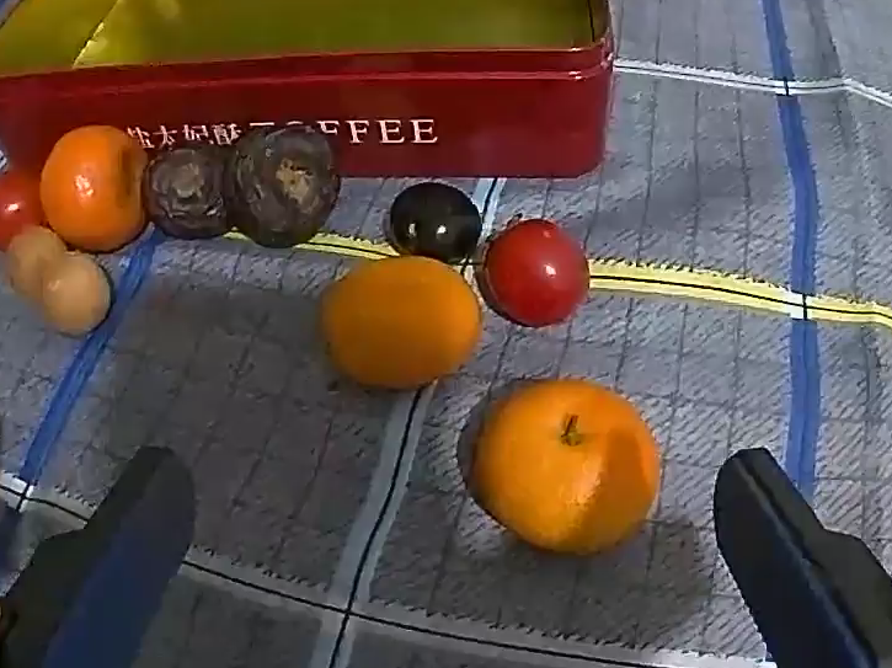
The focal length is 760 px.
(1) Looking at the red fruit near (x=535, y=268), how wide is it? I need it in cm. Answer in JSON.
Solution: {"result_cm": 2.9}
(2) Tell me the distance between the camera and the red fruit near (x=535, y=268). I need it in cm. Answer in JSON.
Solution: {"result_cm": 20.0}
